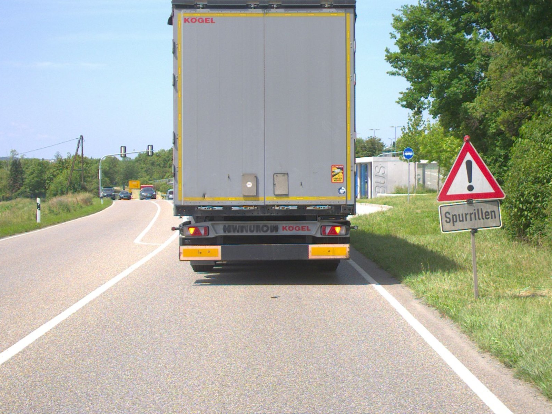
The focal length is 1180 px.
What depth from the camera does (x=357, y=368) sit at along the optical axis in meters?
9.36

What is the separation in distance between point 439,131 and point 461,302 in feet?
188

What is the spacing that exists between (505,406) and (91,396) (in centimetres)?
283

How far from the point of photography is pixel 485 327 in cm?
1140

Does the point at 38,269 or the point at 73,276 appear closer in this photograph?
the point at 73,276

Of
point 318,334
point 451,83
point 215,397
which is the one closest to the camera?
point 215,397

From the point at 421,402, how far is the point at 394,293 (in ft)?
24.7

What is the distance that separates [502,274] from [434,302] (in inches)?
117

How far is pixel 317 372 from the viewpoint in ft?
30.1

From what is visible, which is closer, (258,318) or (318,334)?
(318,334)

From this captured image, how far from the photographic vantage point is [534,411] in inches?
303

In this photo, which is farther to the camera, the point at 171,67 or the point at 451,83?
the point at 451,83

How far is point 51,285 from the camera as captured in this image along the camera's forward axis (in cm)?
1697

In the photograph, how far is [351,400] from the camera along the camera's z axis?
8.03 metres

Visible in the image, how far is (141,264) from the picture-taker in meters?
20.4

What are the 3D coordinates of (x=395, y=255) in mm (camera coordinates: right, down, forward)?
(2161, 871, 21325)

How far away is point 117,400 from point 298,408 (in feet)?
4.15

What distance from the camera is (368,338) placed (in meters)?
11.0

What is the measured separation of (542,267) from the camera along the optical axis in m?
17.3

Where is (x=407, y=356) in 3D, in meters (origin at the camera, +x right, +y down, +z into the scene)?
(1.13, 1.28, 10.18)

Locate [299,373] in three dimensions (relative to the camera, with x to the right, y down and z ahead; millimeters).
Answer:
(183, 1279, 9121)

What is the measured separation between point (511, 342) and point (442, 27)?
114ft

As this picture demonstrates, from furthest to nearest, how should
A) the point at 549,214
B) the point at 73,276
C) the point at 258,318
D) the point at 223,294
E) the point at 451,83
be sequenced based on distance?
the point at 451,83, the point at 549,214, the point at 73,276, the point at 223,294, the point at 258,318
